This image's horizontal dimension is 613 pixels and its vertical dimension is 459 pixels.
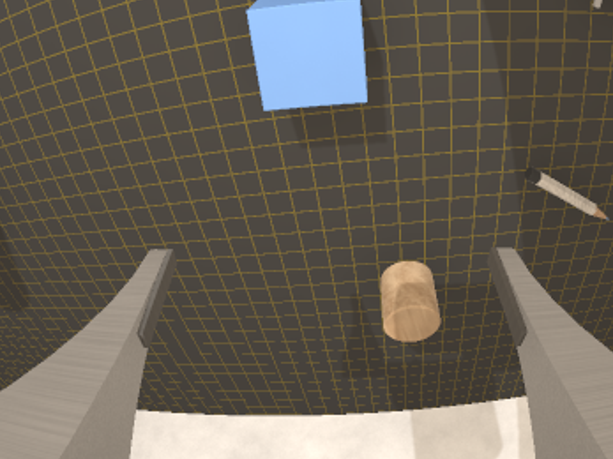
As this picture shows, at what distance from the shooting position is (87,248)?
34.7 centimetres

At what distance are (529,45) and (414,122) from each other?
0.277 ft

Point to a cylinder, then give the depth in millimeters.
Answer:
(408, 302), 296 millimeters

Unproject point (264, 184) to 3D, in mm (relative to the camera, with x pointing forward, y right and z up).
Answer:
(296, -28, 30)

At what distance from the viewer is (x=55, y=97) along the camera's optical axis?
0.263 meters

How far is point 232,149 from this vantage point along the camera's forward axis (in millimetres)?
281

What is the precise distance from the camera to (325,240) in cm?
32.3

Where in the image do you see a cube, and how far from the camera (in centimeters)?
[310,48], 18.8 centimeters

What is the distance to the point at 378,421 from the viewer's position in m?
0.570

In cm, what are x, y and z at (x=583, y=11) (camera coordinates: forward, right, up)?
(20.2, 15.8, 12.5)

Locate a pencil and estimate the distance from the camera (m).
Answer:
(562, 193), 0.270 m

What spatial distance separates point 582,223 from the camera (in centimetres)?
29.5

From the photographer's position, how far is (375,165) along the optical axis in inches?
11.03

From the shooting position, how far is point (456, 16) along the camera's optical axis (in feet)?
0.710
